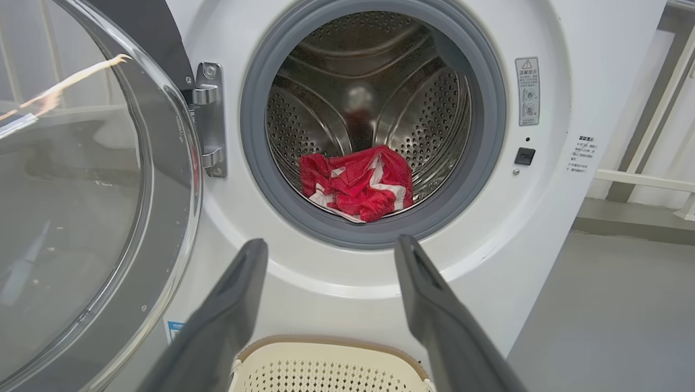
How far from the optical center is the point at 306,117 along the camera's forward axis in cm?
67.0

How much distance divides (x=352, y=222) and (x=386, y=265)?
0.272 feet

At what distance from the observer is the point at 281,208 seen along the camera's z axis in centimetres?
42.9

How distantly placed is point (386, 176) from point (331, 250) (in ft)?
0.518

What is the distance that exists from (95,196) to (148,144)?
5.5 cm

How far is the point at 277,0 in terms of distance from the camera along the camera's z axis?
32.2 centimetres

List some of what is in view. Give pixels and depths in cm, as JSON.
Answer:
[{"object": "clothes", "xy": [357, 183], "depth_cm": 52.6}, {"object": "steel drum", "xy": [368, 102], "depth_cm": 66.5}, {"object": "door", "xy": [31, 210], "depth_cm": 19.0}]

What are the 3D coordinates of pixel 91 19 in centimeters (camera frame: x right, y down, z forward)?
(-14.0, -9.7, 16.8)

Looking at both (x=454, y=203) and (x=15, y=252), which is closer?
(x=15, y=252)

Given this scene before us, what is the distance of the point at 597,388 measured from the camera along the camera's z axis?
625mm

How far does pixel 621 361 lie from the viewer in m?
0.690

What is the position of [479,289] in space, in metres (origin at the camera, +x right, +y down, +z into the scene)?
(0.190, 0.134, 0.475)

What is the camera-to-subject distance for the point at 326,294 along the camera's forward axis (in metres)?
0.478

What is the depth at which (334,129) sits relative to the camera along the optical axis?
690 millimetres

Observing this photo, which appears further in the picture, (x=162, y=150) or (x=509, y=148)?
(x=509, y=148)

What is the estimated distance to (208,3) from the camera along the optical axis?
1.010ft

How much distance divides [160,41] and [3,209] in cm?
16.7

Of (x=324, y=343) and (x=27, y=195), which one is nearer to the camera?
(x=27, y=195)
